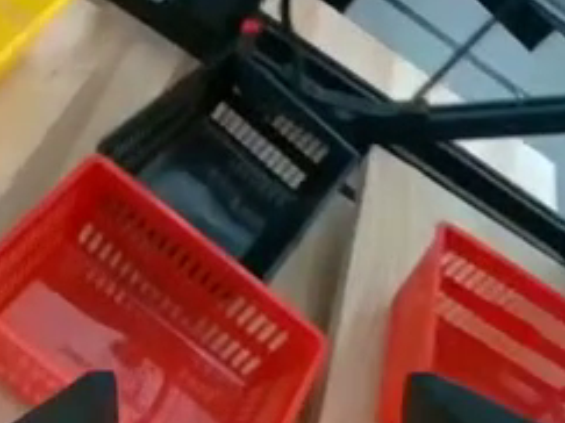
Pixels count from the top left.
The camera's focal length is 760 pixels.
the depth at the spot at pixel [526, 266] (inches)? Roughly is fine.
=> about 22 in
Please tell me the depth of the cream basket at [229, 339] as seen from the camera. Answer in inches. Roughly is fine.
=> I don't see any cream basket in this image.
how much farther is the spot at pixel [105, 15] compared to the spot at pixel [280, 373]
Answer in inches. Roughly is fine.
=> about 6 in
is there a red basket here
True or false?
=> true
